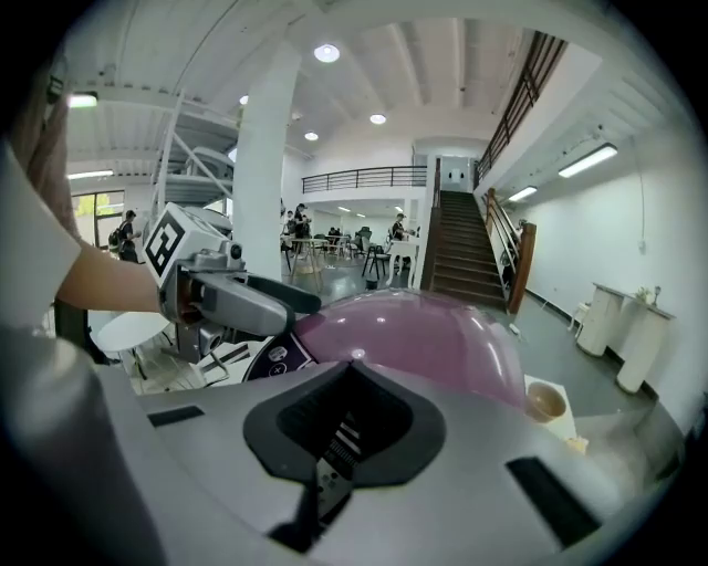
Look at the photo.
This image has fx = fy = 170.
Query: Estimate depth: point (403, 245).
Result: 254.0 centimetres, roughly.
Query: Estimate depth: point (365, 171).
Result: 613.0 centimetres, roughly.
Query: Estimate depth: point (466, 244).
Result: 305.3 centimetres, roughly.
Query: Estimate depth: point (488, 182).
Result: 310.8 centimetres, roughly.
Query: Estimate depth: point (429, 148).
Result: 533.2 centimetres, roughly.
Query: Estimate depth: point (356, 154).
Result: 613.3 centimetres, roughly.
